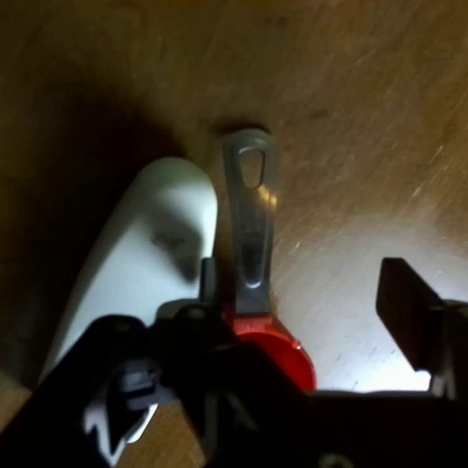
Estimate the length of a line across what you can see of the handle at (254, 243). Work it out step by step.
Physical size ≈ 6.6 cm
Edges: (248, 128), (259, 313)
Size in the image = √((259 - 248)² + (313 - 128)²) = 185 px
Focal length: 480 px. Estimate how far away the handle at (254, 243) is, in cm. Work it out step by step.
Depth = focal length × physical size / size in the image = 480 × 6.6 / 185 = 17.1 cm
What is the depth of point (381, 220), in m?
0.195
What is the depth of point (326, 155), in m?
0.178
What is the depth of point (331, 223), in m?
0.193
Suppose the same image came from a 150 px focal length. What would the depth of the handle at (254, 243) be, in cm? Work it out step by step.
Depth = focal length × physical size / size in the image = 150 × 6.6 / 185 = 5.4 cm
